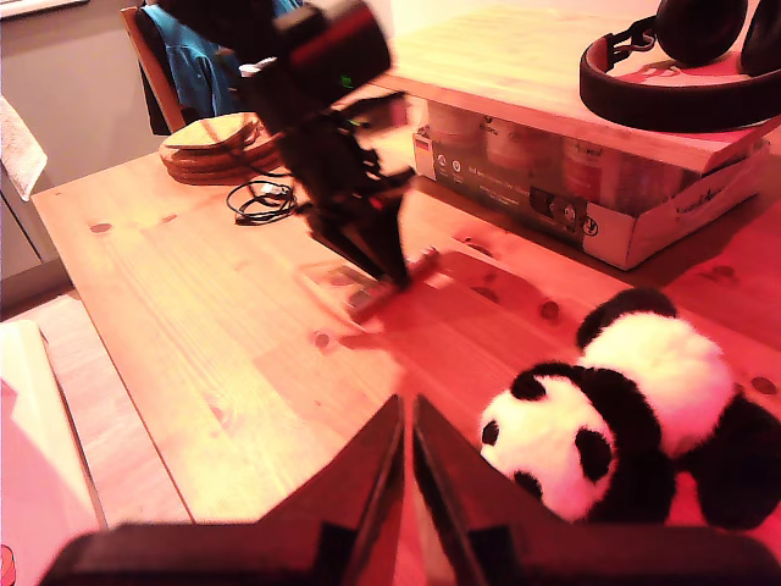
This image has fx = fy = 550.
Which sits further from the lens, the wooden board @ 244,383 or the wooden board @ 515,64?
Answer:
The wooden board @ 515,64
